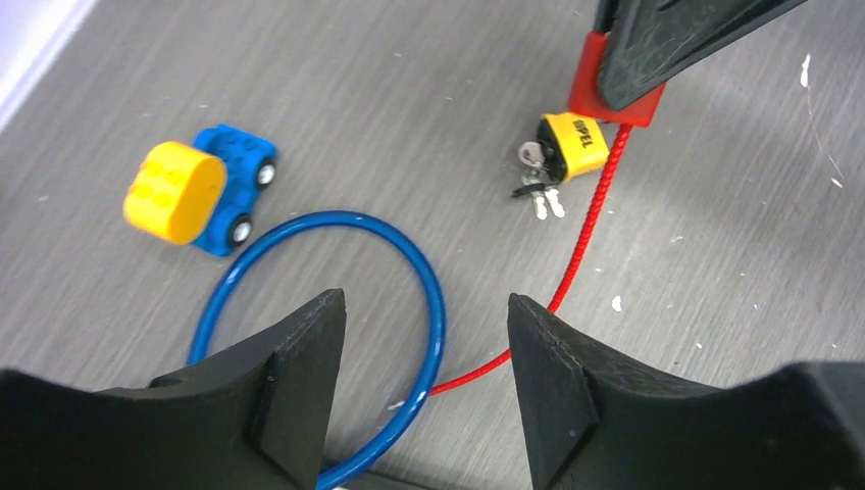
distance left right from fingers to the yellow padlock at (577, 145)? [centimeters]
10.6 cm right
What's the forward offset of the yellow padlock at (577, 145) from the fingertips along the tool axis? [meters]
0.171 m
